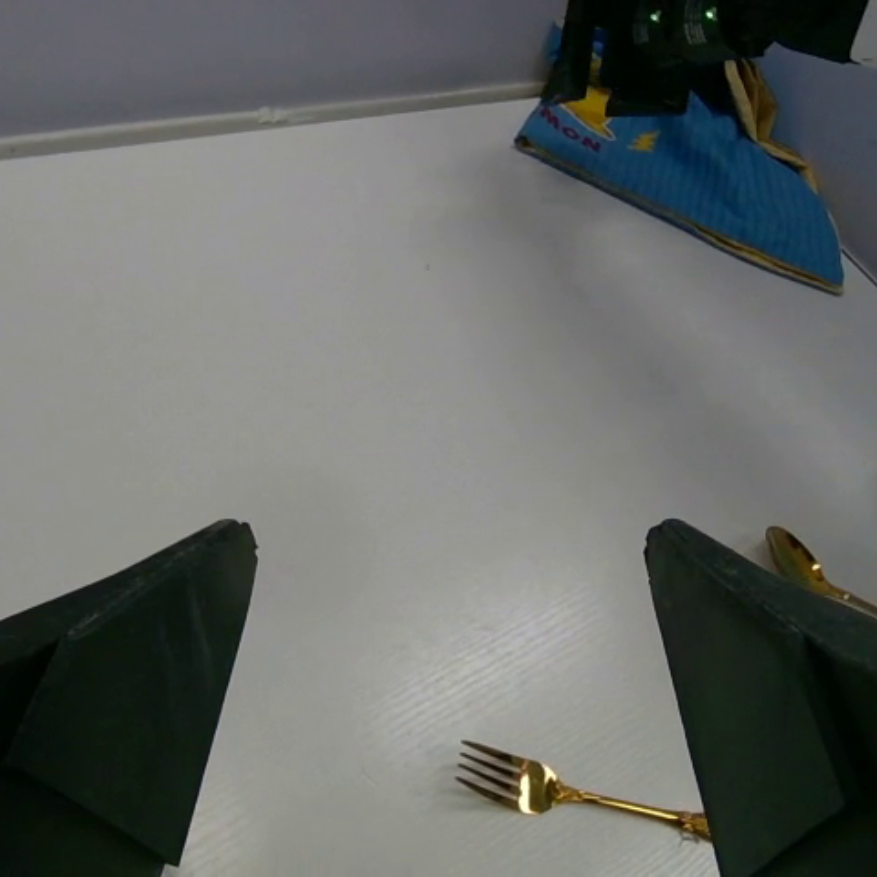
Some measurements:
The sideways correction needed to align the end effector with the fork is 2.8cm right.
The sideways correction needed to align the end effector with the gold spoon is 21.2cm right.
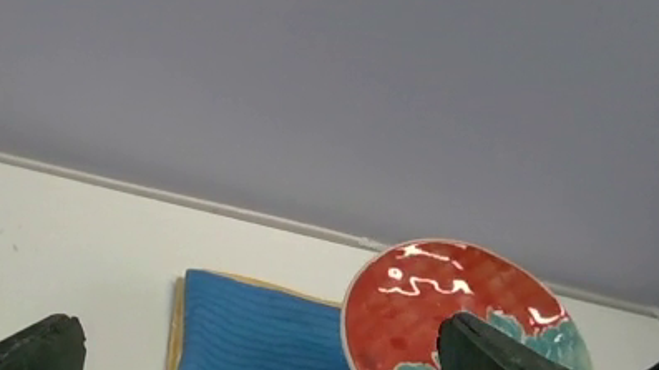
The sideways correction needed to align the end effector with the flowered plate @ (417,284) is 11.6cm right.
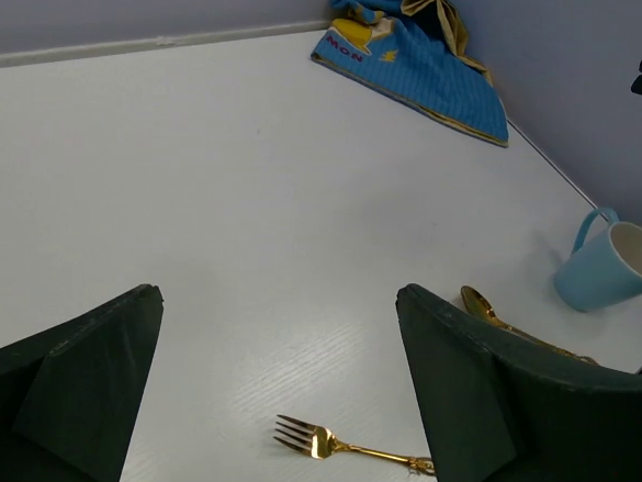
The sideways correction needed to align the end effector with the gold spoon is 21.1cm right.
